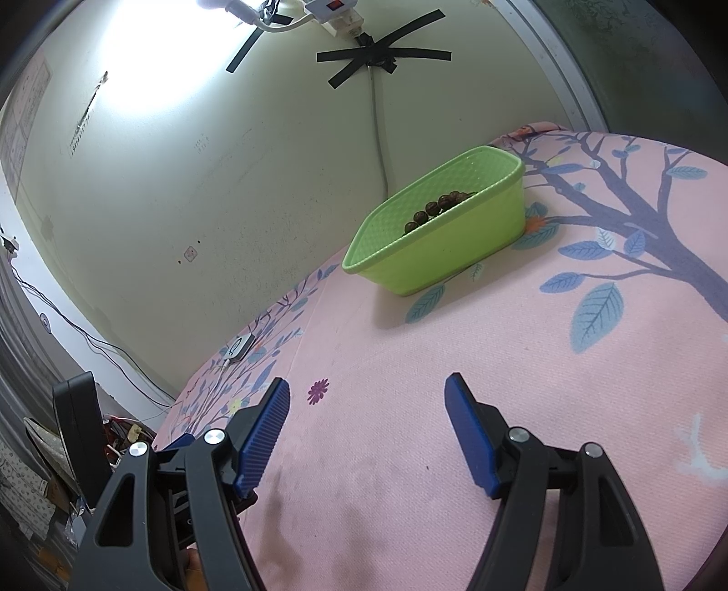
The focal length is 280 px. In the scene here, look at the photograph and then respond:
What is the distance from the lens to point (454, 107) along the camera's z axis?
0.341m

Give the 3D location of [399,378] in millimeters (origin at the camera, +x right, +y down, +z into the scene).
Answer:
(21, 44, 178)

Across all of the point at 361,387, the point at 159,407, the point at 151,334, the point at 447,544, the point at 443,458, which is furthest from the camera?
the point at 159,407

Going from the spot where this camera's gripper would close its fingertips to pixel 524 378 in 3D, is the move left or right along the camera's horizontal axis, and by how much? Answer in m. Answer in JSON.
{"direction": "right", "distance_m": 0.076}

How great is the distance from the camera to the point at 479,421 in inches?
3.19

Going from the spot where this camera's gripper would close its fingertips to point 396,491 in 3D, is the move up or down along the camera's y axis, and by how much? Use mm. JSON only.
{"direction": "down", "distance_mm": 54}

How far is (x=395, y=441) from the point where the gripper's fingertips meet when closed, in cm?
4.1

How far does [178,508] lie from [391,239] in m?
0.336

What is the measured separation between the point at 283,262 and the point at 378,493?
0.457m

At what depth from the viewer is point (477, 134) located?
14.33 inches

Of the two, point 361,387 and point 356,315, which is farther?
point 356,315

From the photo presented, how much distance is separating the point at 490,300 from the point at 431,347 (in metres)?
0.050

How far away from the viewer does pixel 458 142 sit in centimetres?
37.6

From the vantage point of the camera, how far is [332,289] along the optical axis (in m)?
0.400

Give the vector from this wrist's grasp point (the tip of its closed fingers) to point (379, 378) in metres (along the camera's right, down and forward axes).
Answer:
(0.008, 0.011, 0.061)

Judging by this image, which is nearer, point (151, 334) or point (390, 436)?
point (390, 436)

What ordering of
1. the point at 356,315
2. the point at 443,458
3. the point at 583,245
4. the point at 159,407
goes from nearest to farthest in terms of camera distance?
the point at 443,458, the point at 583,245, the point at 356,315, the point at 159,407

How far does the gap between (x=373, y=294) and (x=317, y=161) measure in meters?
0.263

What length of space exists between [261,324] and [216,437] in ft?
1.614

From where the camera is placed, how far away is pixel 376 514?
11.4 centimetres

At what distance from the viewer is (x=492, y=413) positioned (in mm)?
85

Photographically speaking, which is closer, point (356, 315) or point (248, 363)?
point (356, 315)

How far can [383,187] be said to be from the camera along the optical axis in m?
0.427

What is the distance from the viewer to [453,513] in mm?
93

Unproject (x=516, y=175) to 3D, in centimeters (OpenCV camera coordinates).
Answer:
(10.1, -9.1, 15.3)

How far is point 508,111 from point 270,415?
51.8cm

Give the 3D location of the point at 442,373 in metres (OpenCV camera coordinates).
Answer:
(0.044, 0.036, 0.156)
